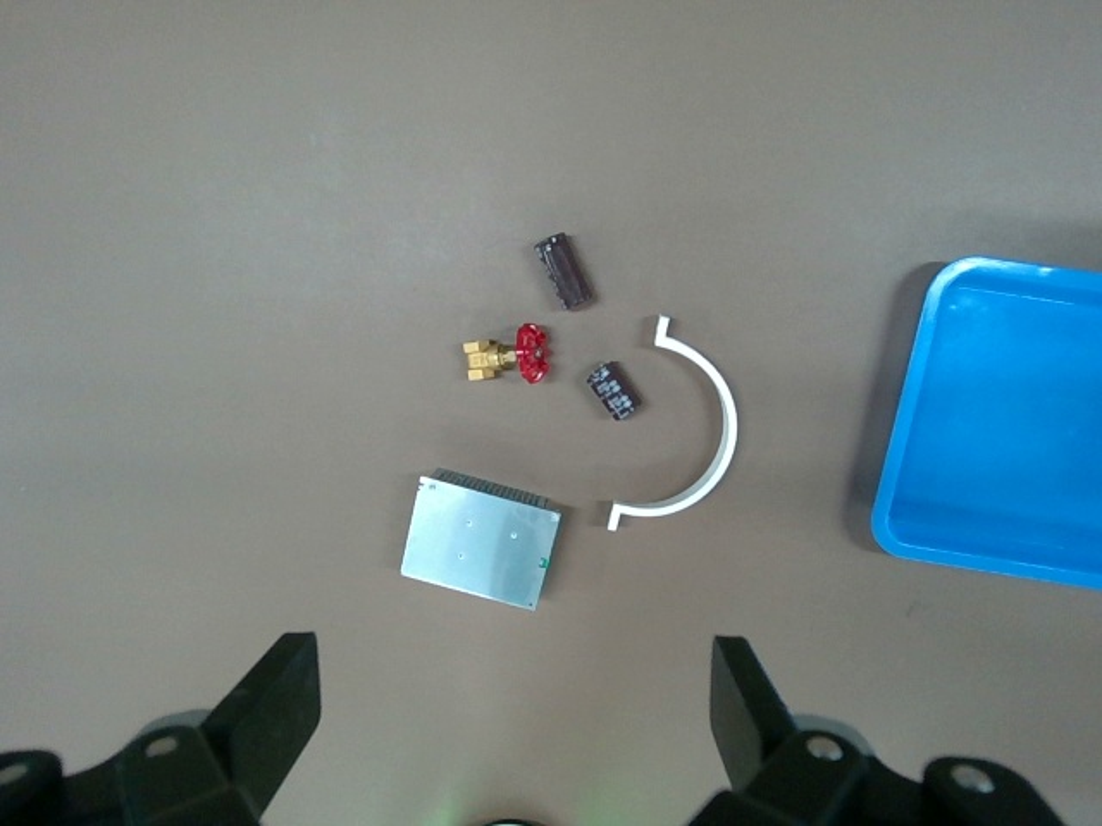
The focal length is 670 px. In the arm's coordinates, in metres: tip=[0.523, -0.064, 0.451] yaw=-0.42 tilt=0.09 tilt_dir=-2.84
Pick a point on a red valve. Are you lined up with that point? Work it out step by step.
Red valve: at (534, 351)
Going straight down, the gripper lands at: (578, 415)
Gap right in the image ~ -0.035 m
Gap up in the image ~ 0.060 m
Image right, in the arm's axes = (cos(yaw), sin(yaw)) = (cos(-0.42), sin(-0.42)) = (0.913, -0.408)
Image up, in the arm's axes = (-sin(yaw), cos(yaw)) = (0.408, 0.913)
Move = gap right * image right + gap up * image up = -0.035 * (0.913, -0.408) + 0.060 * (0.408, 0.913) = (-0.007, 0.069) m
Goal = tip + move = (0.523, -0.064) + (-0.007, 0.069) = (0.516, 0.005) m
Length of the move = sqrt((-0.007)**2 + 0.069**2) = 0.069 m
Lined up (within 0.02 m)? 0.069 >= 0.02, so no
